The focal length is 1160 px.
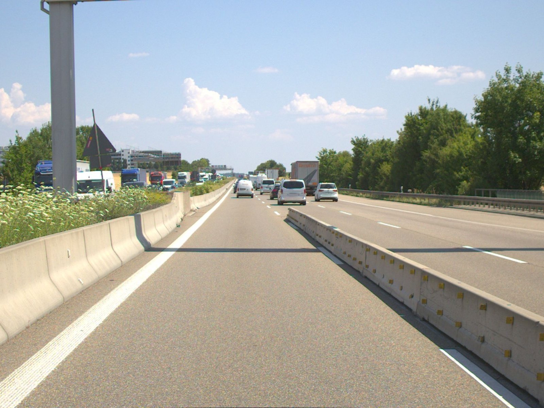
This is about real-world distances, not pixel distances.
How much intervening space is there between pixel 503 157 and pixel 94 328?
69470mm

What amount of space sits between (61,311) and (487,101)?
6739 cm

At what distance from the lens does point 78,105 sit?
2671 cm

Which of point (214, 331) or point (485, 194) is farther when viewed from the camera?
point (485, 194)

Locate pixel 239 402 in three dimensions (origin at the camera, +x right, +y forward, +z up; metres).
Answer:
(-0.23, 8.16, -1.38)

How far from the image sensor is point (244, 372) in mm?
9481

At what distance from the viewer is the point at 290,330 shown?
12231mm

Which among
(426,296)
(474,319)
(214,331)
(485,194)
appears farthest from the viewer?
(485,194)

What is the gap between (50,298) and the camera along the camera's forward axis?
13.4 meters

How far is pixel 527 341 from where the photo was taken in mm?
8827

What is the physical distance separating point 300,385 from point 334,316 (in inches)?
195

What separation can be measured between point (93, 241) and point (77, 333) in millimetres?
6206

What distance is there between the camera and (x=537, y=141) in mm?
73848

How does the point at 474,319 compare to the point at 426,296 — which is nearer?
the point at 474,319

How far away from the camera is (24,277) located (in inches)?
486

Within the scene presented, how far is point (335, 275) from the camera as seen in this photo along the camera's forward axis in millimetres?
19577

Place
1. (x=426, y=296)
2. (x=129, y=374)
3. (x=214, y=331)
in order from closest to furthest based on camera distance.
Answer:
(x=129, y=374)
(x=214, y=331)
(x=426, y=296)

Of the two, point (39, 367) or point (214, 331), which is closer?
point (39, 367)

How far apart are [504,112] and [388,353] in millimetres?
67389

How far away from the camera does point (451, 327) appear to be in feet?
38.9

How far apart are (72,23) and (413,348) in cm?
1768

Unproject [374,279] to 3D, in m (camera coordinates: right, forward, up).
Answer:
(1.67, 19.02, -1.22)

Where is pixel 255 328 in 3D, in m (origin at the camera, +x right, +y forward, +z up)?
(-0.18, 12.32, -1.31)
